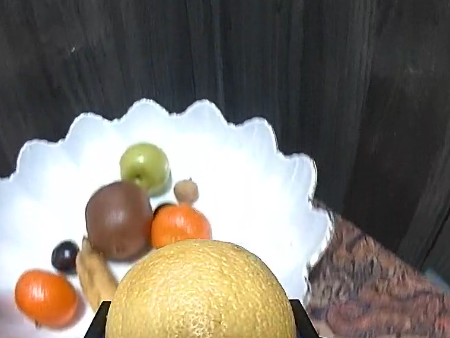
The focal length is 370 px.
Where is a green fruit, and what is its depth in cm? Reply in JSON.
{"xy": [143, 163], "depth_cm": 32.3}
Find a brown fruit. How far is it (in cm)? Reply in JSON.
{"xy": [117, 211], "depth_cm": 27.4}
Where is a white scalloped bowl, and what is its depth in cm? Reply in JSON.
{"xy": [255, 201], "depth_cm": 30.2}
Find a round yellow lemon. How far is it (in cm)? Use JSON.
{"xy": [199, 327], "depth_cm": 7.7}
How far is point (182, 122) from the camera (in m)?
0.346
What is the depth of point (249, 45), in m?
0.431
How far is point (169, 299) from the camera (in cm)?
8.2
